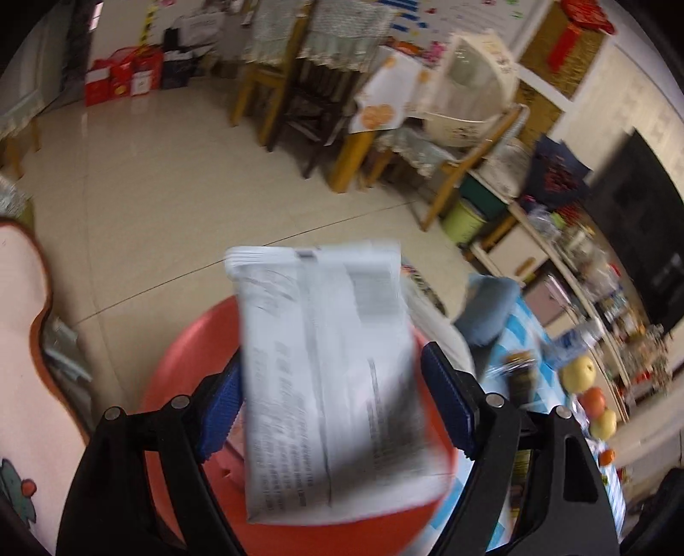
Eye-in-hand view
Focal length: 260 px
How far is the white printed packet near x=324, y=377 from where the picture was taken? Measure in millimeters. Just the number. 92
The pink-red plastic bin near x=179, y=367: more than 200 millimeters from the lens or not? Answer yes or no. no
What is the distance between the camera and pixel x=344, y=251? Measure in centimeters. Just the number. 12.6
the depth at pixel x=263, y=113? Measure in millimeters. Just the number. 1628
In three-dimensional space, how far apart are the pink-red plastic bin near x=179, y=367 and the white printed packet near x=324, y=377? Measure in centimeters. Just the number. 9.3
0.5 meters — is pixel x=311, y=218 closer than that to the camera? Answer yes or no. no
